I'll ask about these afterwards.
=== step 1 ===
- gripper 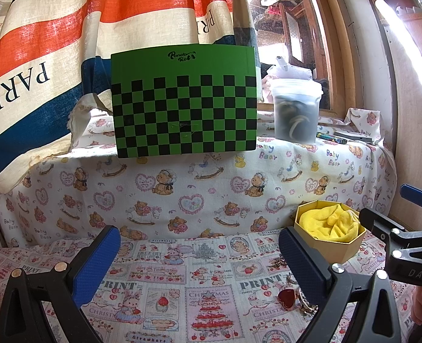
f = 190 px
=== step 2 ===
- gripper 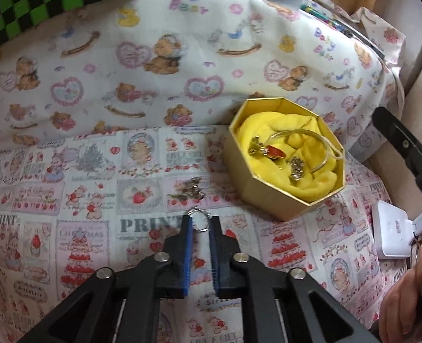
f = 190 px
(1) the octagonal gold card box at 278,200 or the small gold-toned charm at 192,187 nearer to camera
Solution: The octagonal gold card box
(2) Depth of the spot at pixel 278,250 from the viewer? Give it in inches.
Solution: 5.7 inches
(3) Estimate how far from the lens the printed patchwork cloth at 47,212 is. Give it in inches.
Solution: 4.7 inches
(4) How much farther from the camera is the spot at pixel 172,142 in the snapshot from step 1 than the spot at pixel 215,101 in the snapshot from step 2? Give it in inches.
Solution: 1.3 inches
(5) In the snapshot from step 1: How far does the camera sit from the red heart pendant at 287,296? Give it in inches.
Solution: 6.3 inches
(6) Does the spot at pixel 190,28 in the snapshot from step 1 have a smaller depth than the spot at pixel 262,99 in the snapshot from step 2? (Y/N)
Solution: N
